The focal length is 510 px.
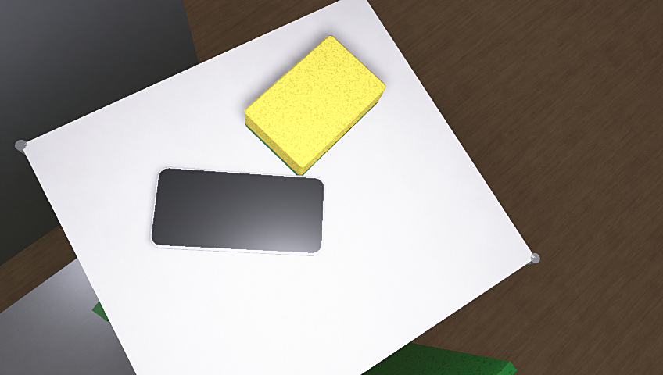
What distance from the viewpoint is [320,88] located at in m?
0.45

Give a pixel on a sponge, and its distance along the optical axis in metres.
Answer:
(313, 105), 0.444 metres

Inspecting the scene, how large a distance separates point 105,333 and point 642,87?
221.2cm

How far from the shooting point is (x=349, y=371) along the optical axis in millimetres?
428

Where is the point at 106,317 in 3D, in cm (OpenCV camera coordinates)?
(-41.9, 24.3, 94.5)

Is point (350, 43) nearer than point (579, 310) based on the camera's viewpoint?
Yes

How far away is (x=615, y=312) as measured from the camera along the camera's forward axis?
6.159ft

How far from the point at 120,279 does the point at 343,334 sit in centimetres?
19.3

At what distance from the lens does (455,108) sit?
1994mm

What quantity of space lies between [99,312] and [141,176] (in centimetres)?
61.7

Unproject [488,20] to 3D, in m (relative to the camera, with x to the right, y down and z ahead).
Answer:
(0.654, -0.696, 2.114)

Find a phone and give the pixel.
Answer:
[238,212]

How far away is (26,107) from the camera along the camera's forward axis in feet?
3.56

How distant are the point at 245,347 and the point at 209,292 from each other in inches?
2.15

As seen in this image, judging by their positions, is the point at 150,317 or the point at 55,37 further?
the point at 55,37

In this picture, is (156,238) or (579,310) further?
(579,310)

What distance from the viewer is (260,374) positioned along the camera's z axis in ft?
1.37

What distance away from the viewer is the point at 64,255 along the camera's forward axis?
167.0cm

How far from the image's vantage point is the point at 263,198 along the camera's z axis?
445 millimetres
